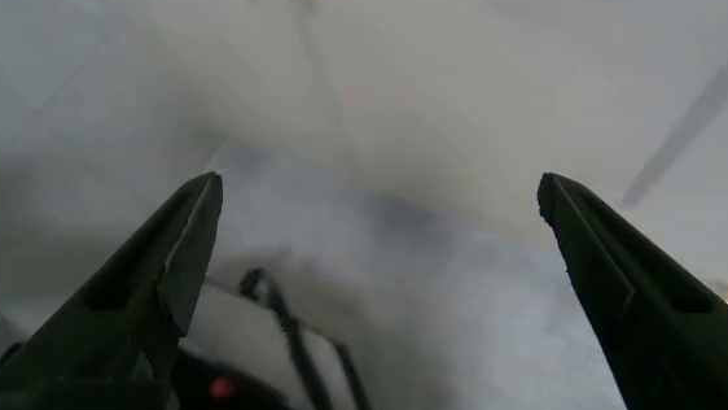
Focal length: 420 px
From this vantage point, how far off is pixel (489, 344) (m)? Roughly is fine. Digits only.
0.73
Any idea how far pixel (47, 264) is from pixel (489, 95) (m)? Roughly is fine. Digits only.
0.84
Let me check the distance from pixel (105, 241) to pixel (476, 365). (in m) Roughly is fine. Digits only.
0.78
